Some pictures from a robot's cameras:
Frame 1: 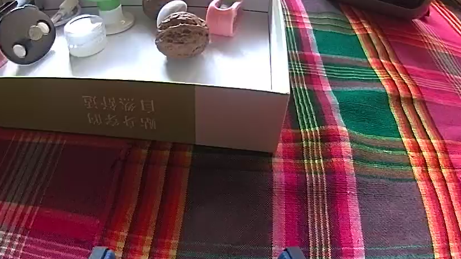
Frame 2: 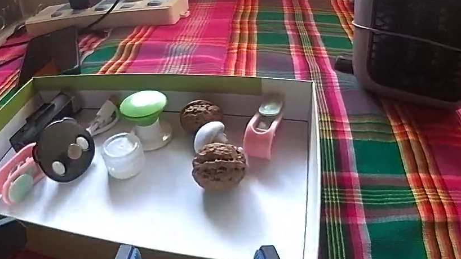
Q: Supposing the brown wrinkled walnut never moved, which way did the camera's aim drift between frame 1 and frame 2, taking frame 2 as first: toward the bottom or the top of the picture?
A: The bottom
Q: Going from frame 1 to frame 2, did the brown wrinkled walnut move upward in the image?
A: No
